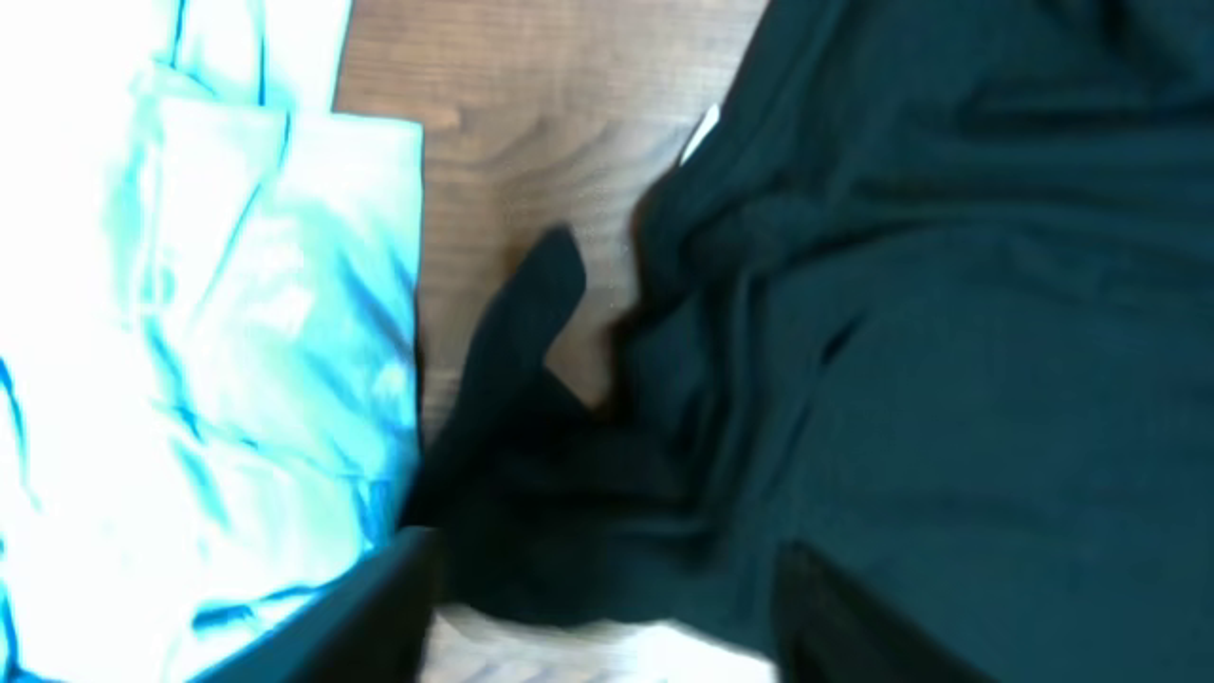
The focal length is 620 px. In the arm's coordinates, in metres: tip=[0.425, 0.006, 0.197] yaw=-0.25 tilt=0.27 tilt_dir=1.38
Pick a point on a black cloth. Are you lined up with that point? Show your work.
Black cloth: at (917, 350)
Where the gripper would land: (614, 336)
Gap right in the image ≈ 0.142 m
Gap up in the image ≈ -0.003 m
Image right, in the arm's axes = (cos(yaw), sin(yaw)) = (cos(-0.25), sin(-0.25)) = (0.969, -0.247)
Image up, in the arm's axes = (-sin(yaw), cos(yaw)) = (0.247, 0.969)
Move = gap right * image right + gap up * image up = 0.142 * (0.969, -0.247) + (-0.003) * (0.247, 0.969) = (0.137, -0.038) m
New position = tip + move = (0.425, 0.006) + (0.137, -0.038) = (0.562, -0.032) m
Length of the move = sqrt(0.137^2 + (-0.038)^2) = 0.142 m
Lined up (within 0.02 m)? 0.142 >= 0.02, so no
